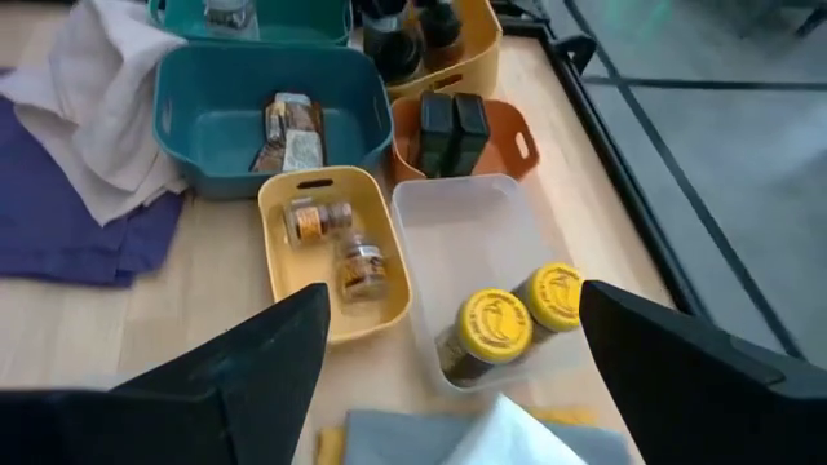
> tcp to the small brown-filled jar at (486, 337) along the approach axis, how far
Report lengths in centimeters.
13.7
> how far in front of the tool tip is the black cap at (441, 23), along the approach
Report lengths in centimeters.
43.1
> Which direction and how far sideways to align the fingertips with the small brown-filled jar at (486, 337)? Report lengths in centimeters. Positive means left.
-3.8
